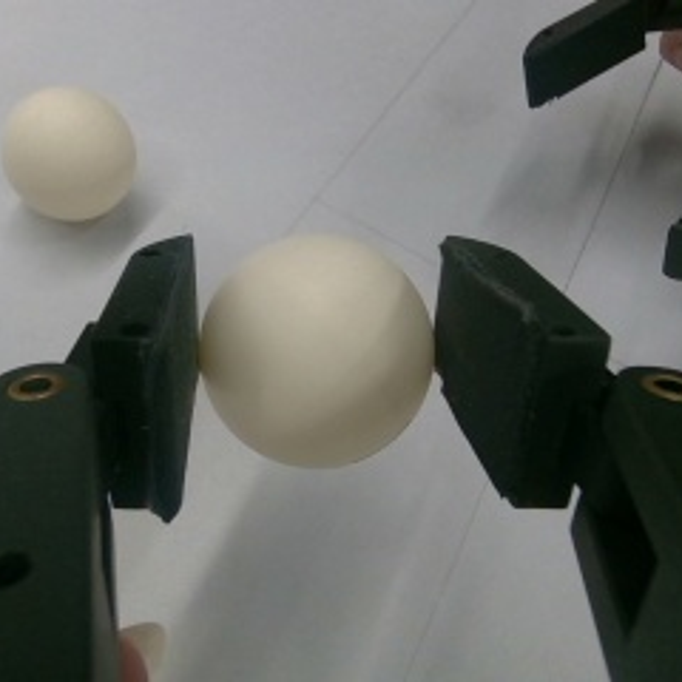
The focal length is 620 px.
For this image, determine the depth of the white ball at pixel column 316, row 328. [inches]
3.7 inches
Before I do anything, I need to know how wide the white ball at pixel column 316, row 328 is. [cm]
4.0 centimeters
